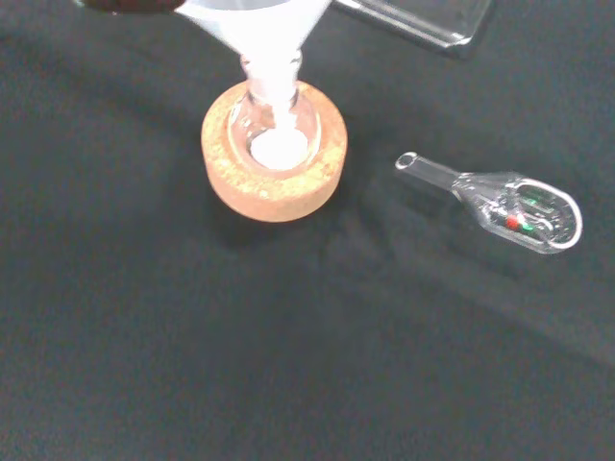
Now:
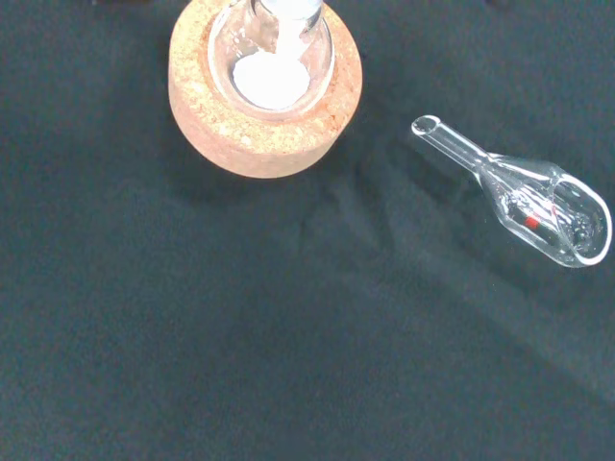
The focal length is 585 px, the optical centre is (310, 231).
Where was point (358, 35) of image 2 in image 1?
[344, 104]
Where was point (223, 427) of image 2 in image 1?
[277, 412]
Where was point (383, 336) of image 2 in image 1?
[397, 329]
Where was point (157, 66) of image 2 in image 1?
[196, 154]
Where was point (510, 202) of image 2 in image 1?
[490, 210]
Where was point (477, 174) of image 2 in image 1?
[455, 191]
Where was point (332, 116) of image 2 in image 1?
[327, 165]
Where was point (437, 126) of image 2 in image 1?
[415, 159]
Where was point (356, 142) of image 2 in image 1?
[355, 183]
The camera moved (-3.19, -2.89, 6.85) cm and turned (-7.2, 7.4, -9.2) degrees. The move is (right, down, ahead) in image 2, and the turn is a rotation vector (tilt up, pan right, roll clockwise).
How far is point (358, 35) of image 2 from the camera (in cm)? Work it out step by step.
In image 1: (344, 104)
Lens distortion: small
Corrected for the turn = (344, 104) rotated by (7.2, -7.4, 9.2) degrees = (295, 26)
Disparity in x = 295 - 358 = -63 px
Pixels from centre = 295 - 310 = -15 px
Depth = (focal length * move right - pixels from centre * move ahead) / disparity = (585 * (-3.19) - (-15) * 6.85) / (-63) = (-1866.15 - (-102.75)) / (-63) = -1763.4 / (-63) = 28.0 cm
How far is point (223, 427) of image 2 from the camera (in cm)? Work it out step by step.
In image 1: (277, 412)
Lens distortion: small
Corrected for the turn = (277, 412) rotated by (7.2, -7.4, 9.2) degrees = (180, 323)
Disparity in y = 323 - 427 = -104 px
Pixels from centre = 323 - 231 = 92 px
Depth = (focal length * move down - pixels from centre * move ahead) / disparity = (585 * (-2.89) - 92 * 6.85) / (-104) = (-1690.65 - 630.2) / (-104) = -2320.85 / (-104) = 22.3 cm
